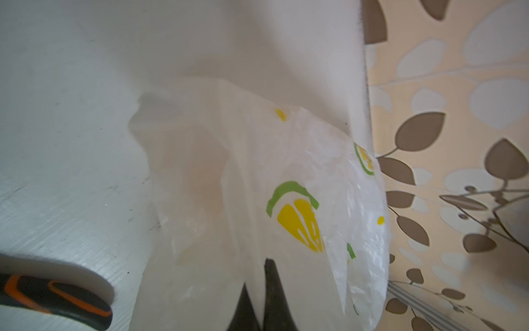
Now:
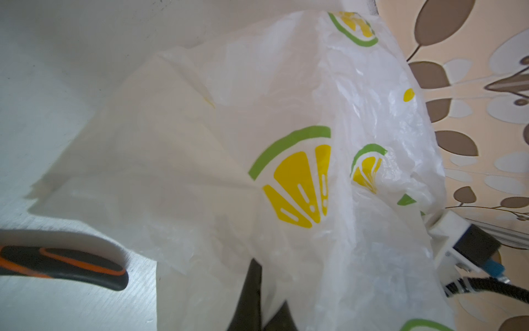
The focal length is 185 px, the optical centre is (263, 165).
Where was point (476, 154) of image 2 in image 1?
[428, 244]
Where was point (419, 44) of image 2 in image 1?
[397, 147]
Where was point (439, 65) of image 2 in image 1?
[409, 167]
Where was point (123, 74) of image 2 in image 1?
[166, 142]
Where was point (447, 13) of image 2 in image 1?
[420, 135]
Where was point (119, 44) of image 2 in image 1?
[171, 119]
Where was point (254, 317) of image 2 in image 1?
on the gripper
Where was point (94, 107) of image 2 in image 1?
[134, 165]
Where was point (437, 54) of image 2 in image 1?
[409, 159]
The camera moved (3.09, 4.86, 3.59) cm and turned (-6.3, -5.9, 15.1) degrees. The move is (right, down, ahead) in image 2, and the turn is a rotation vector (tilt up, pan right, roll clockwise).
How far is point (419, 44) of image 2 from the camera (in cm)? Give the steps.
In image 1: (397, 147)
Lens distortion: small, but non-square pixels can throw off triangulation
Estimated depth ≈ 37.2 cm
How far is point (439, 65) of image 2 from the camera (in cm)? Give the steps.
In image 1: (409, 167)
Lens distortion: small, but non-square pixels can throw off triangulation
Estimated depth ≈ 38.1 cm
